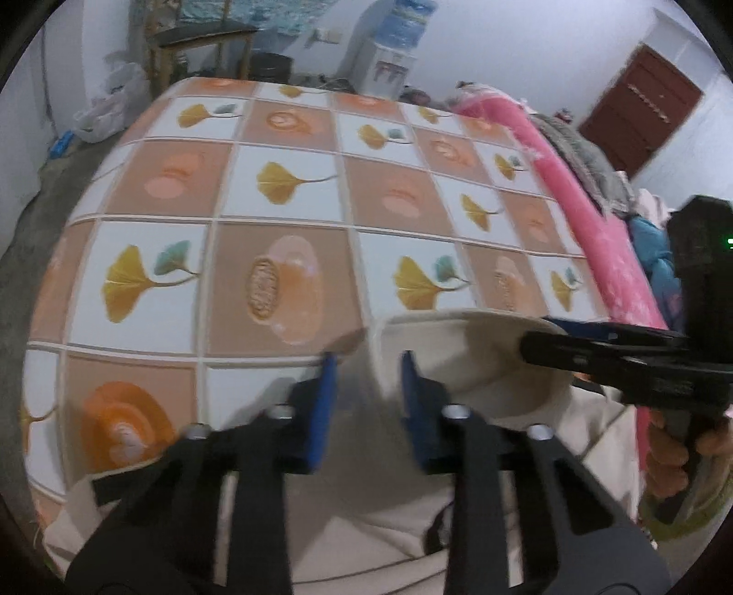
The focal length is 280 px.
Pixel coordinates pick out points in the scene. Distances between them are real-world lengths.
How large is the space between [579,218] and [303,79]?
1.65 m

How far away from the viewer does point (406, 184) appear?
10.01 inches

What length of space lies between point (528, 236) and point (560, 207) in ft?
0.48

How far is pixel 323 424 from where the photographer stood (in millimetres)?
78

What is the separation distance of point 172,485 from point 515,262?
0.30 m

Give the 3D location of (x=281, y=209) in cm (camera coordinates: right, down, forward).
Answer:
(-6.3, -6.0, 19.1)

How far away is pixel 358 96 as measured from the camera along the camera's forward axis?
32.5cm

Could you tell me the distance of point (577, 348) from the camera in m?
0.11

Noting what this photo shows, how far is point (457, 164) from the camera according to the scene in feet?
1.01

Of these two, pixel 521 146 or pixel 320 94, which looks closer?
pixel 320 94

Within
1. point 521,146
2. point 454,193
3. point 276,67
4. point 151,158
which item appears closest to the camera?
point 151,158

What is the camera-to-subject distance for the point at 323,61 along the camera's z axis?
127.9 cm

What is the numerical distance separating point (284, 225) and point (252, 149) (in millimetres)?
94

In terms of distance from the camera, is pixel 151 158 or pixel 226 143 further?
pixel 226 143

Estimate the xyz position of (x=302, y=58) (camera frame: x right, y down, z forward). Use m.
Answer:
(-0.396, -1.398, 1.225)

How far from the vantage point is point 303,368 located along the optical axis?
0.15m

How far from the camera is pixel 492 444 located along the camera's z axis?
0.203ft
